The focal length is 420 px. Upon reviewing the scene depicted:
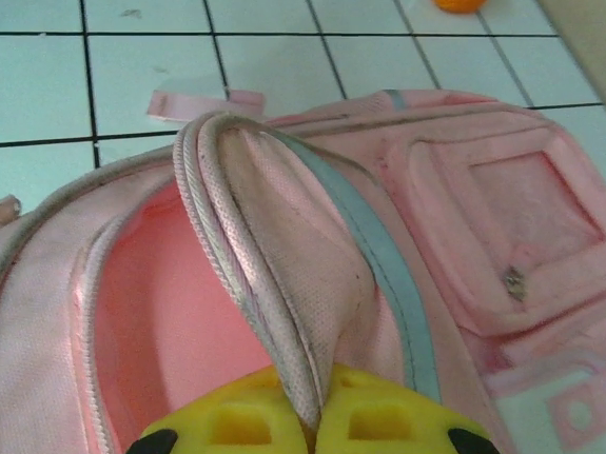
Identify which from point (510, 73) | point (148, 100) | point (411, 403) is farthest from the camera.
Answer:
point (510, 73)

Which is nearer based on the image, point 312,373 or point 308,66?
point 312,373

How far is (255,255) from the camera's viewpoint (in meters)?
0.08

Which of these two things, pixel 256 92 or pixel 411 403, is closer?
pixel 411 403

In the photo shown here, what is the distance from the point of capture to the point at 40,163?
26.9cm

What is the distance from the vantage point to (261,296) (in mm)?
73

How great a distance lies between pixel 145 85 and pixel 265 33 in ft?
0.40

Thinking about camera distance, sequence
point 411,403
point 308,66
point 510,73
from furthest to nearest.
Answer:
point 510,73
point 308,66
point 411,403

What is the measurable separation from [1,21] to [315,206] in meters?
0.34

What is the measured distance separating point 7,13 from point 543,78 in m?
0.50

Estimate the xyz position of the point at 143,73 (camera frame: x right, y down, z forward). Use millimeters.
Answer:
(-123, -119, 320)

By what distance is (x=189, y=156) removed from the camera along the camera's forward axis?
0.283 ft

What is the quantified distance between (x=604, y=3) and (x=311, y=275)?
22.23 inches

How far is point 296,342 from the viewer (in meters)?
0.07

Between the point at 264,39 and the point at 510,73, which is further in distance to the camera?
the point at 510,73

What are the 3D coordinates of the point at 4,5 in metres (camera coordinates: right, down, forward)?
(-0.228, -0.169, 0.316)

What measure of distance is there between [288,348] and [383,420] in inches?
0.80

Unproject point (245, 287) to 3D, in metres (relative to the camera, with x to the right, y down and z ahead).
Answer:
(-0.010, 0.011, 0.075)

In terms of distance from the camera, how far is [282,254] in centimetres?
8.6

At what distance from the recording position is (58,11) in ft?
1.07

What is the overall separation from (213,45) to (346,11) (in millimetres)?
146

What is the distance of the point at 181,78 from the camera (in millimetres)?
327

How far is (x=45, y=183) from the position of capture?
264 millimetres
